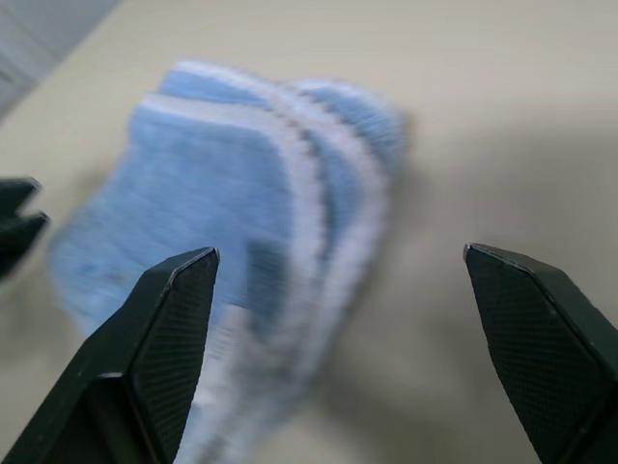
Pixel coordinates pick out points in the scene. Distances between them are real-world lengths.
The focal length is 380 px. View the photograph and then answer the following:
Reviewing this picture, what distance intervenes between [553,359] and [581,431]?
0.011 metres

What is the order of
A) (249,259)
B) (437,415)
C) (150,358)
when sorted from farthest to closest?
(249,259), (437,415), (150,358)

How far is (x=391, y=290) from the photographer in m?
0.106

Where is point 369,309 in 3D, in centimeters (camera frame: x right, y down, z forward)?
(1.8, 2.2, 10.6)

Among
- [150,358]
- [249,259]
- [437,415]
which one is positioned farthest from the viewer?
[249,259]

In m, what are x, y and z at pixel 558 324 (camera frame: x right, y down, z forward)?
(0.044, 0.016, 0.065)

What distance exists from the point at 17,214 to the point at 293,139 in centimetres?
12.6

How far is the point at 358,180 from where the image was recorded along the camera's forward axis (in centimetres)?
12.4

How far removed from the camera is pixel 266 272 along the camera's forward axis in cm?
12.2

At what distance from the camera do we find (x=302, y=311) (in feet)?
0.371

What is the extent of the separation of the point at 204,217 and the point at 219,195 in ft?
0.033

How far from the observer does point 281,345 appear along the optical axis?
0.111 m

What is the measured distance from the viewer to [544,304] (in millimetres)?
68

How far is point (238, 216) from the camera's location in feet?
0.447

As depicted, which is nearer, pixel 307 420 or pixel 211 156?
pixel 307 420

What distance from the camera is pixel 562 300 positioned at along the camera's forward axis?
0.214ft

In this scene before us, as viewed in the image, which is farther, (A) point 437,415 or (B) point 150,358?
(A) point 437,415

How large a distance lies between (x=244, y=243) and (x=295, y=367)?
1.75 inches

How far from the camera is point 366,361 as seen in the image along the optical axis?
10.0 cm

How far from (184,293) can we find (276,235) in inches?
2.05

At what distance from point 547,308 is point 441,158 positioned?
0.065m

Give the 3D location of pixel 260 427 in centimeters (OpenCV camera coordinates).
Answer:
(-1.2, 5.4, 10.4)

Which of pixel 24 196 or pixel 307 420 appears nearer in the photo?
pixel 307 420
